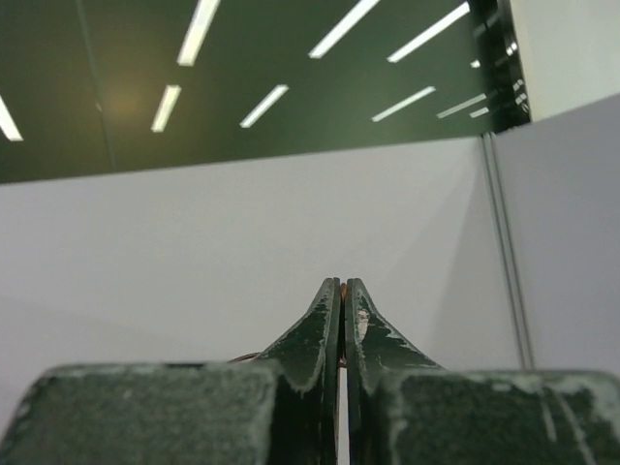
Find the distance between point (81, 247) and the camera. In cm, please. Point (81, 247) sits about 68.6 cm away.
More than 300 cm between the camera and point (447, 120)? no
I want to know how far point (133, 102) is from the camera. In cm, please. Estimated at 143.1 cm.
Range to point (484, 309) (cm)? That's 97.5 cm.
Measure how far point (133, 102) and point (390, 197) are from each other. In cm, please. The distance is about 98.1 cm.
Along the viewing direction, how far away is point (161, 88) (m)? Estimated at 1.475 m.
